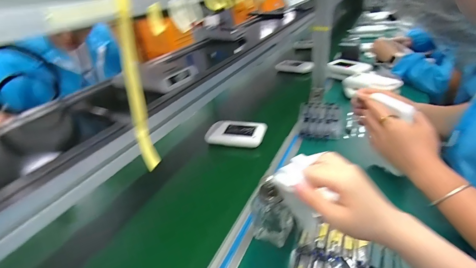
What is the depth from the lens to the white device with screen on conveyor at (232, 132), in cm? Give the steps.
Edges: (206, 131), (264, 136)
Actual size across the line of sight ~ 15.8 cm
Apparent size = sqrt((264 - 206)**2 + (136 - 131)**2) = 58 px
Focal length ~ 270 px
Distance from the camera = focal length * actual size / apparent size = 270 * 15.8 / 58 = 73.6 cm
